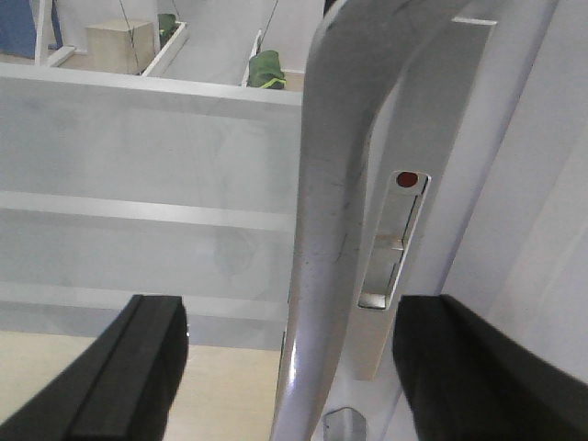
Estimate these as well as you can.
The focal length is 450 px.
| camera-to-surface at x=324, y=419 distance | 32.5 cm |
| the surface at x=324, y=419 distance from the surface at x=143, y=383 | 27.2 cm |
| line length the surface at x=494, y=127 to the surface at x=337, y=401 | 20.9 cm |
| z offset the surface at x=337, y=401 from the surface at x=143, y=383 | 23.0 cm |
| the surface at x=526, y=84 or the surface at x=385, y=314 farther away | The surface at x=385, y=314 |
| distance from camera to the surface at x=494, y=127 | 20.1 cm |
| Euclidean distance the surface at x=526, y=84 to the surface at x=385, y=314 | 13.8 cm |
